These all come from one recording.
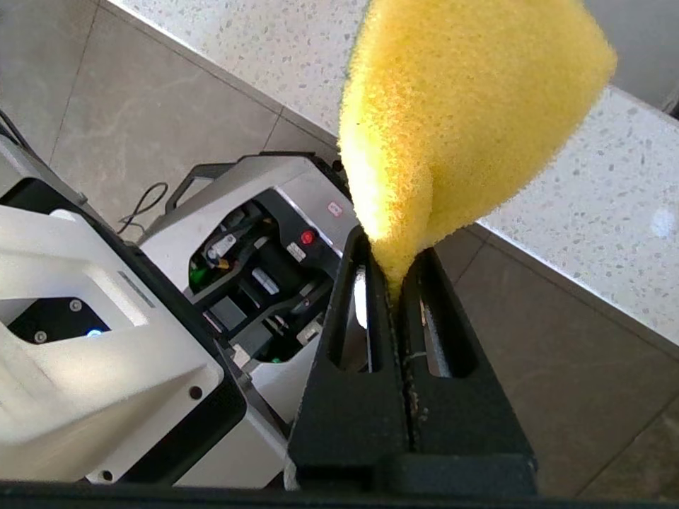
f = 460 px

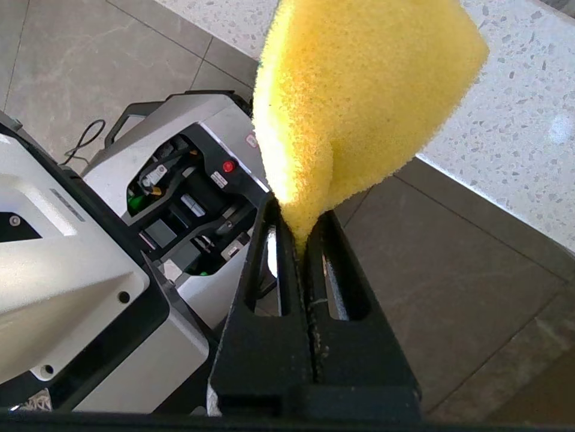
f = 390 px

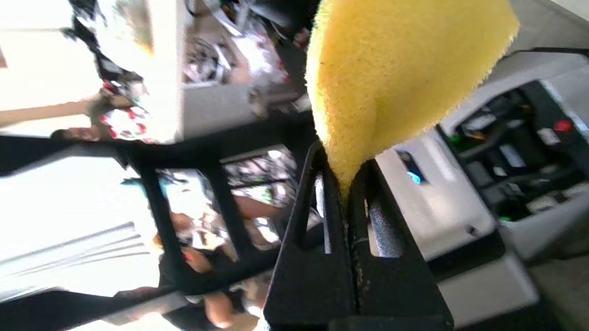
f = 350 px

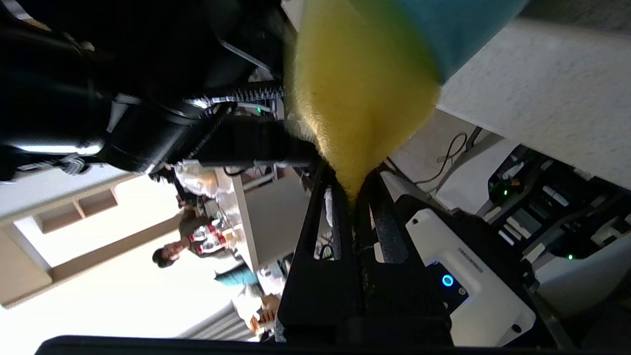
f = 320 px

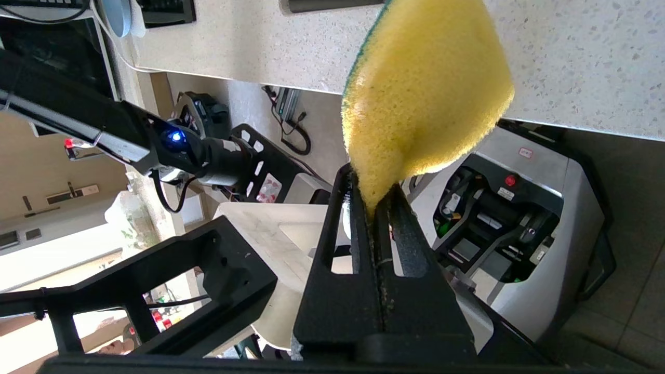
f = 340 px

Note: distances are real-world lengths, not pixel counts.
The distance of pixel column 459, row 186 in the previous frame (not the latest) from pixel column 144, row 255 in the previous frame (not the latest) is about 334.5 cm.
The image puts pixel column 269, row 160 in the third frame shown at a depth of 25.1 cm.
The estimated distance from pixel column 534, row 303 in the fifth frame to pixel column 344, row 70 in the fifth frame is 88.2 cm.
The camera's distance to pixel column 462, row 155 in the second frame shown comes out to 24.1 cm.
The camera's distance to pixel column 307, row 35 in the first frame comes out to 27.7 cm.
